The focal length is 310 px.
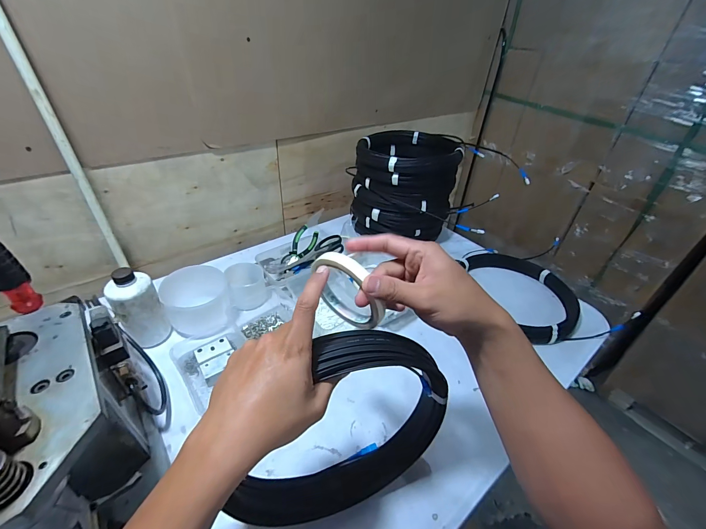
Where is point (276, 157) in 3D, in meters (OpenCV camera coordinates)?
(-0.226, -0.315, 0.928)

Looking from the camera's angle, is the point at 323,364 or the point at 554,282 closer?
the point at 323,364

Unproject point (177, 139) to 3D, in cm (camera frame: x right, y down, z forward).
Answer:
(-41.2, -29.4, 73.7)

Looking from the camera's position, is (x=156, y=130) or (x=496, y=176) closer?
(x=156, y=130)

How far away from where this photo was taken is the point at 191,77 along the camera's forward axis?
0.690 m

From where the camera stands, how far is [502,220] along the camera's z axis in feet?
4.925

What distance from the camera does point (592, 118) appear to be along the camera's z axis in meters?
1.053

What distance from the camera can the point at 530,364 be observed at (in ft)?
0.985

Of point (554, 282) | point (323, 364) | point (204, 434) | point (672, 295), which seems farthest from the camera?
point (672, 295)

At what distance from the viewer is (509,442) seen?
32.0 cm

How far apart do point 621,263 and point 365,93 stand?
1082mm

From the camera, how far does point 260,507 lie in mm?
369

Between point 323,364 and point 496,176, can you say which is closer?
point 323,364

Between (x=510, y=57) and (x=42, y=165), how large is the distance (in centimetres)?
147.9

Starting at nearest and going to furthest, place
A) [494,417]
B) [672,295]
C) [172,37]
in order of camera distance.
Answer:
[494,417]
[172,37]
[672,295]

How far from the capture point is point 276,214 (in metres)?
1.023

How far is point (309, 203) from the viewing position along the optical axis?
1095 mm

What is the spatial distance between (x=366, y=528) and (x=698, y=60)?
1.359 m

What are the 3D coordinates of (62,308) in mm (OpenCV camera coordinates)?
(-365, 55, 394)

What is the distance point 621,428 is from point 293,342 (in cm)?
164.1

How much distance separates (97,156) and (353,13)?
735 millimetres

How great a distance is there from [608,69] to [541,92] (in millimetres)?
208

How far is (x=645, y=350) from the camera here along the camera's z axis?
114.7cm
